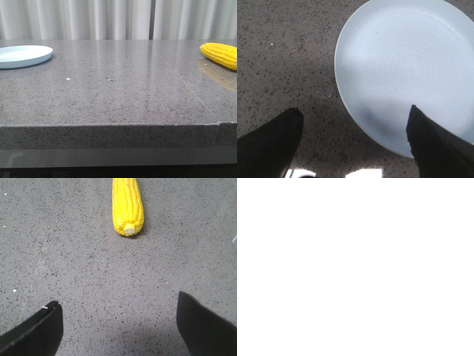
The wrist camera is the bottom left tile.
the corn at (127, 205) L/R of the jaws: right
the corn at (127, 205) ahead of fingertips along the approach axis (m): 0.20
